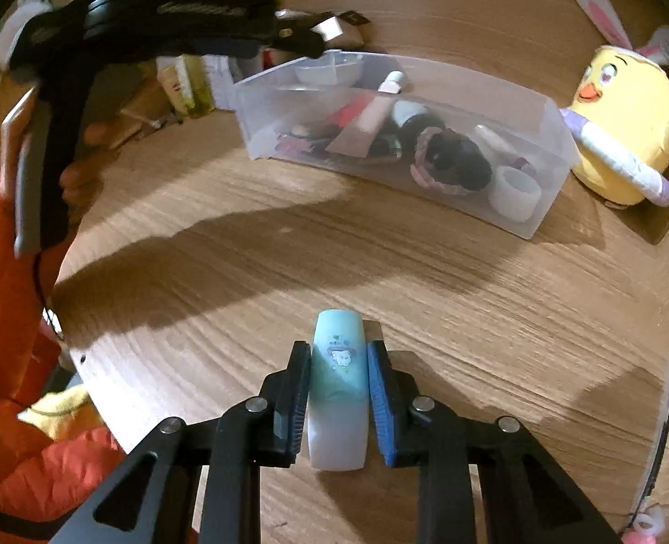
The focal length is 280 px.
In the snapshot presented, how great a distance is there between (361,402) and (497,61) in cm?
41.4

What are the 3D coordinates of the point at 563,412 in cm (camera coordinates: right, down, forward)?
(11.7, 7.0, 9.5)

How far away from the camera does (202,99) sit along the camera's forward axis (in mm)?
358

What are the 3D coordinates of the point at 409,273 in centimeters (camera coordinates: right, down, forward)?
(4.2, 0.1, 15.7)

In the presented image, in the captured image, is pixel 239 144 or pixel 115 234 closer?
pixel 115 234

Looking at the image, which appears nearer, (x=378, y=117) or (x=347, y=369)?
(x=347, y=369)

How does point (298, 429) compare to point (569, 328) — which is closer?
point (298, 429)

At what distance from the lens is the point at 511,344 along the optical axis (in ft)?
0.405

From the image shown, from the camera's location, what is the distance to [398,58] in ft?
0.779

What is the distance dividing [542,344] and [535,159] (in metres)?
0.103

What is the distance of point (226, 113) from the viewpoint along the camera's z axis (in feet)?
1.174

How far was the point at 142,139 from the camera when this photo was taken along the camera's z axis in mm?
365

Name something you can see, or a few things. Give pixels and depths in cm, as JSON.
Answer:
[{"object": "bench", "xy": [432, 288], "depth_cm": 14.9}, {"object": "bin", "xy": [543, 127], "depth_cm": 20.4}]

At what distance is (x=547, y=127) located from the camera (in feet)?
0.643

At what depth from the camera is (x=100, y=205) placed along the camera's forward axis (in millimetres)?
251

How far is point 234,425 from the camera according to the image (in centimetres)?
6.6

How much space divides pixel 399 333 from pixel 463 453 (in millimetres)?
82

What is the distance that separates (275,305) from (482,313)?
112 millimetres
